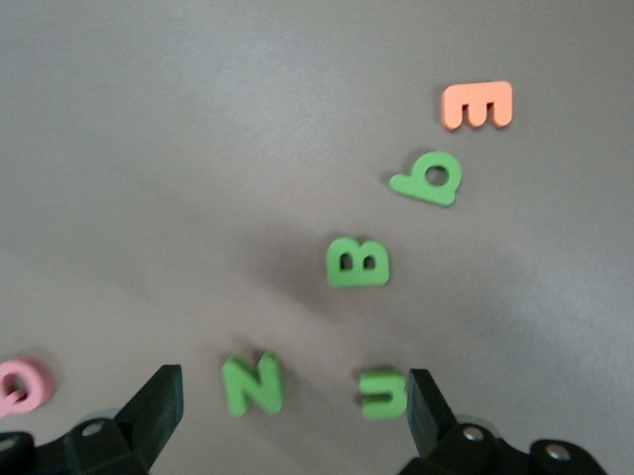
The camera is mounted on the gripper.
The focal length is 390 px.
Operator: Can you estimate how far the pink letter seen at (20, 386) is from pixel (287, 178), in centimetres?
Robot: 20.6 cm
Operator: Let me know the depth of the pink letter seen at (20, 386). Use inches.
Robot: Maybe 9.1 in.
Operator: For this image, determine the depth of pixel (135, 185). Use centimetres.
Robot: Looks like 20.9 cm.
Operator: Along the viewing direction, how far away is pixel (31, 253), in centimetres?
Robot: The depth is 21.9 cm.
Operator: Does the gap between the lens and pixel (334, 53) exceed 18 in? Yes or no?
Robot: no
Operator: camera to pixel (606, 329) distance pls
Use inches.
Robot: Pixel (606, 329) sits about 7.9 in away.
